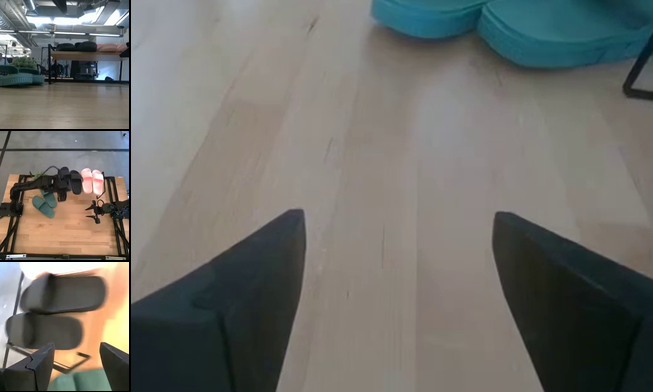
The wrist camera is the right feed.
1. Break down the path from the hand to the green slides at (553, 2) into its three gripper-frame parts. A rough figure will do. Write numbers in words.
right six inches, up three inches, forward twelve inches
